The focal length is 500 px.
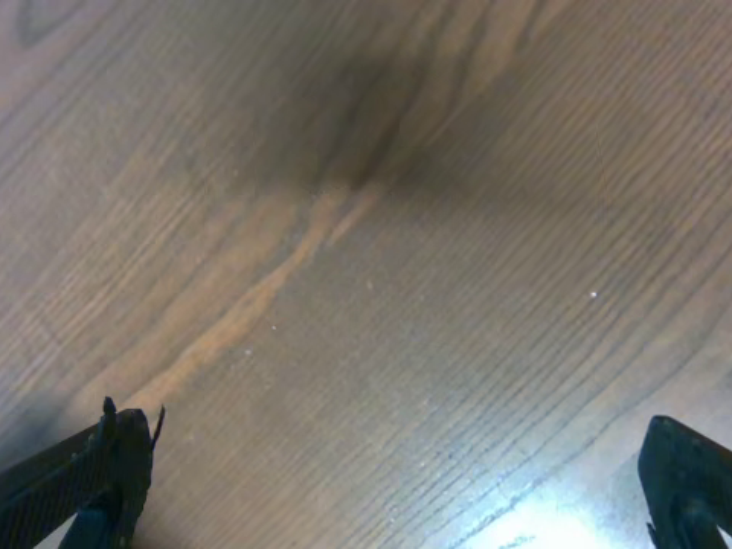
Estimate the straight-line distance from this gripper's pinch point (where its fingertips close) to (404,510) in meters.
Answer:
0.186

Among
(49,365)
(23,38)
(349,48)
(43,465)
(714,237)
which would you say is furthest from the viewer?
(23,38)

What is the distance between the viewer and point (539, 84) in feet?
0.822

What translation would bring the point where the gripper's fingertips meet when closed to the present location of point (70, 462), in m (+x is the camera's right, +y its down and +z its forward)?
(-0.049, -0.006, -0.019)

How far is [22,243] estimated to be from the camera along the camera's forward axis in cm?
33.7

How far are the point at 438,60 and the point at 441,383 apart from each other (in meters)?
0.174

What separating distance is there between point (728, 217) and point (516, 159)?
0.339 ft

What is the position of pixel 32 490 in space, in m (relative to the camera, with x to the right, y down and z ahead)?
(-0.044, 0.029, 0.069)

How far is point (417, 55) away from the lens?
270 millimetres

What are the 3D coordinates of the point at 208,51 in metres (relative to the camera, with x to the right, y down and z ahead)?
(-0.096, -0.137, 0.307)

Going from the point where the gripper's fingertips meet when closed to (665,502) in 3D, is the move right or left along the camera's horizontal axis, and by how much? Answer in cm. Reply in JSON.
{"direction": "right", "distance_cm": 4.8}

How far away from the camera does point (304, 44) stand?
289mm

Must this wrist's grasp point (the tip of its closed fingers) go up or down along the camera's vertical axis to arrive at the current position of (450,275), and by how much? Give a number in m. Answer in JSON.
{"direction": "up", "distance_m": 0.034}

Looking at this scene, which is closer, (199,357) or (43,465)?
(43,465)

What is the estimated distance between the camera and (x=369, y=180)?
27.3 cm

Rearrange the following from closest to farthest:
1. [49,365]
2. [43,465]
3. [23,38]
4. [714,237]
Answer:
[43,465]
[714,237]
[49,365]
[23,38]

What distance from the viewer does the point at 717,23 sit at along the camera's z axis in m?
0.228

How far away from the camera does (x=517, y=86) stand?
254mm

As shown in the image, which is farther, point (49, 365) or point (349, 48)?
point (49, 365)

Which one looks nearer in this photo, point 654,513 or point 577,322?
point 654,513

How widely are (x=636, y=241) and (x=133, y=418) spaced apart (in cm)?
22.8

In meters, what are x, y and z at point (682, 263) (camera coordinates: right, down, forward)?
(0.152, -0.006, 0.227)

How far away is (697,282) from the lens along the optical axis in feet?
0.736

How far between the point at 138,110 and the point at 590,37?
0.269 metres

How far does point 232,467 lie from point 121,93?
242mm

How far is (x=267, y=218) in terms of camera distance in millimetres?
289

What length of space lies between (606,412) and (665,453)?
0.542ft
